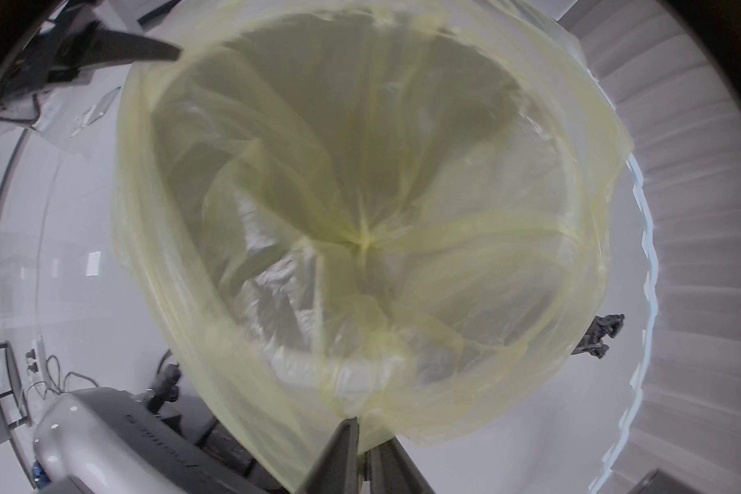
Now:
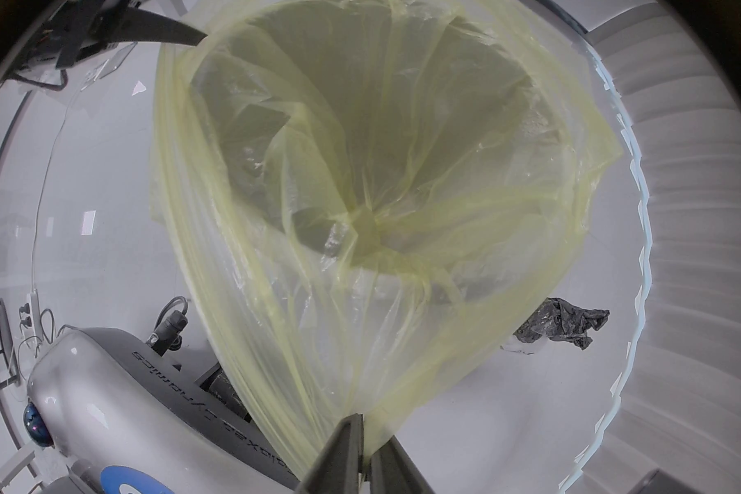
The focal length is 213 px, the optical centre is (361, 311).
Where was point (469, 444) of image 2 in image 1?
[490, 467]
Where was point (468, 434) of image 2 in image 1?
[488, 458]
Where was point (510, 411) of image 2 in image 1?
[530, 428]
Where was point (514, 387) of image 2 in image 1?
[532, 403]
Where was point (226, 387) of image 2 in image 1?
[225, 441]
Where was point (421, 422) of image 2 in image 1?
[437, 452]
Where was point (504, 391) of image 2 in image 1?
[522, 409]
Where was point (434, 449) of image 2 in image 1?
[453, 478]
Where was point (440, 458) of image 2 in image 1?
[461, 485]
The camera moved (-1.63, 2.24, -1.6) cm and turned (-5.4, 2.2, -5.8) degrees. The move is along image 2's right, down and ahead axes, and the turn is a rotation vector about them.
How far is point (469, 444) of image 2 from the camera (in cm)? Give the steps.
Same point in image 1: (490, 467)
Lens distortion: too large to triangulate
Estimated depth ≈ 41.3 cm
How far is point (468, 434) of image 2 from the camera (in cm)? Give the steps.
Same point in image 1: (488, 458)
Lens distortion: too large to triangulate
Estimated depth ≈ 40.6 cm
